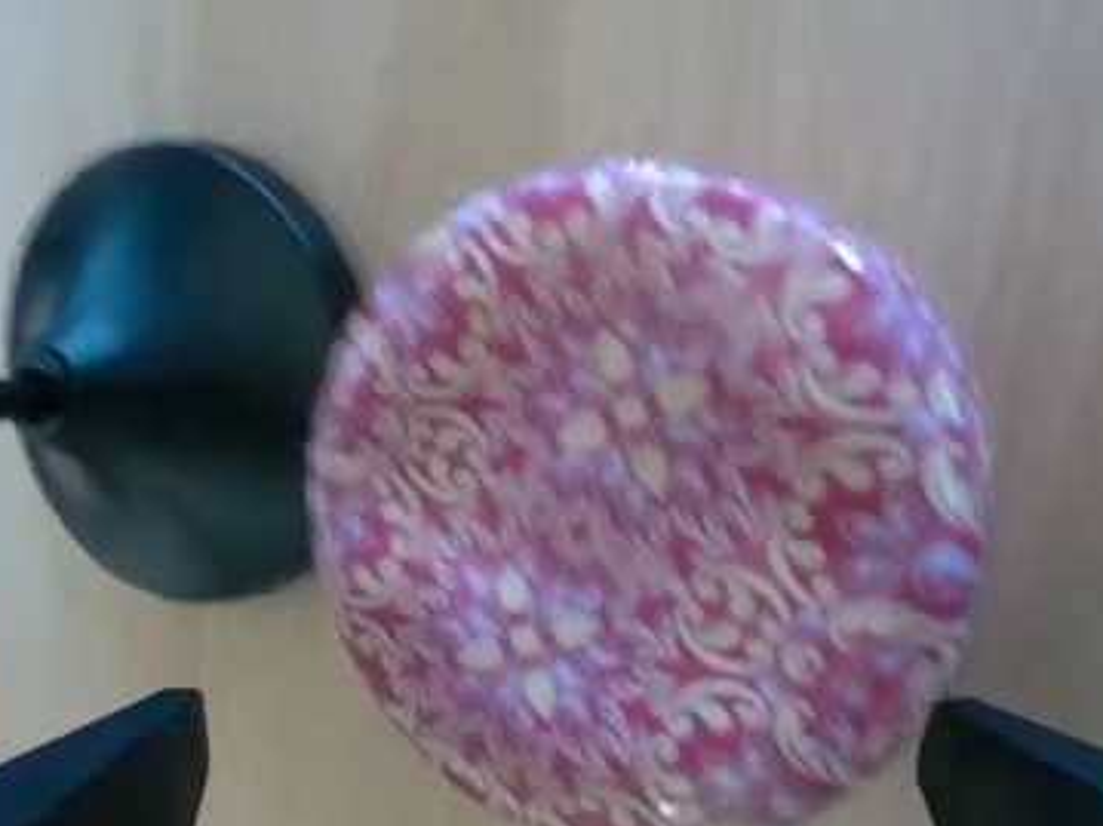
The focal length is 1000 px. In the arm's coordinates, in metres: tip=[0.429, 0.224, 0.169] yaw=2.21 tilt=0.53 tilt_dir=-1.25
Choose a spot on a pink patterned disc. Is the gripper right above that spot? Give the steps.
Pink patterned disc: pixel (652, 455)
Going straight down, the gripper lands at: (559, 736)
Error right in the image ~ 0.016 m
Error up in the image ~ 0.032 m
Image right, in the arm's axes = (cos(yaw), sin(yaw)) = (cos(2.21), sin(2.21)) = (-0.597, 0.803)
Image up, in the arm's axes = (-sin(yaw), cos(yaw)) = (-0.803, -0.597)
Move = error right * image right + error up * image up = 0.016 * (-0.597, 0.803) + 0.032 * (-0.803, -0.597) = (-0.035, -0.006) m
Goal = tip + move = (0.429, 0.224) + (-0.035, -0.006) = (0.394, 0.218) m
Length of the move = sqrt((-0.035)**2 + (-0.006)**2) = 0.036 m
Lined up (within 0.02 m)? 0.036 >= 0.02, so no
